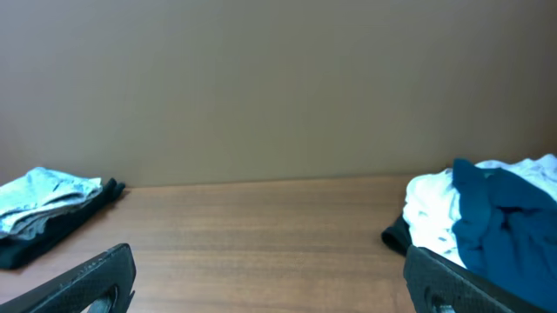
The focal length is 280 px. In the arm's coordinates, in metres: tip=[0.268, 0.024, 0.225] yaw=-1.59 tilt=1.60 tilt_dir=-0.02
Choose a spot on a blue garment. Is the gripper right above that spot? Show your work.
Blue garment: pixel (506, 229)
Where the gripper would land: below the picture
Offset right in the picture ≈ 0.281 m
Offset up in the picture ≈ 0.232 m
Picture right, in the arm's axes = (cos(yaw), sin(yaw)) = (cos(-1.59), sin(-1.59)) = (-0.019, -1.000)
Picture up, in the arm's axes = (-sin(yaw), cos(yaw)) = (1.000, -0.019)
Move = offset right × picture right + offset up × picture up = 0.281 × (-0.019, -1.000) + 0.232 × (1.000, -0.019) = (0.227, -0.285) m
Goal = tip + move = (0.268, 0.024) + (0.227, -0.285) = (0.495, -0.261) m
Distance to move = √(0.227² + (-0.285)²) = 0.364 m
Lined up (within 0.02 m)? 0.364 ≥ 0.02, so no
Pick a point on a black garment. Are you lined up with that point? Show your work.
Black garment: pixel (395, 235)
Where the gripper would land: below the picture
Offset right in the picture ≈ 0.142 m
Offset up in the picture ≈ 0.253 m
Picture right, in the arm's axes = (cos(yaw), sin(yaw)) = (cos(-1.59), sin(-1.59)) = (-0.019, -1.000)
Picture up, in the arm's axes = (-sin(yaw), cos(yaw)) = (1.000, -0.019)
Move = offset right × picture right + offset up × picture up = 0.142 × (-0.019, -1.000) + 0.253 × (1.000, -0.019) = (0.250, -0.147) m
Goal = tip + move = (0.268, 0.024) + (0.250, -0.147) = (0.518, -0.123) m
Distance to move = √(0.250² + (-0.147)²) = 0.290 m
Lined up (within 0.02 m)? 0.290 ≥ 0.02, so no
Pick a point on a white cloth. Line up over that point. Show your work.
White cloth: pixel (432, 211)
Where the gripper would land: below the picture
Offset right in the picture ≈ 0.220 m
Offset up in the picture ≈ 0.305 m
Picture right, in the arm's axes = (cos(yaw), sin(yaw)) = (cos(-1.59), sin(-1.59)) = (-0.019, -1.000)
Picture up, in the arm's axes = (-sin(yaw), cos(yaw)) = (1.000, -0.019)
Move = offset right × picture right + offset up × picture up = 0.220 × (-0.019, -1.000) + 0.305 × (1.000, -0.019) = (0.301, -0.226) m
Goal = tip + move = (0.268, 0.024) + (0.301, -0.226) = (0.569, -0.202) m
Distance to move = √(0.301² + (-0.226)²) = 0.376 m
Lined up before the move (within 0.02 m)? 0.376 ≥ 0.02, so no
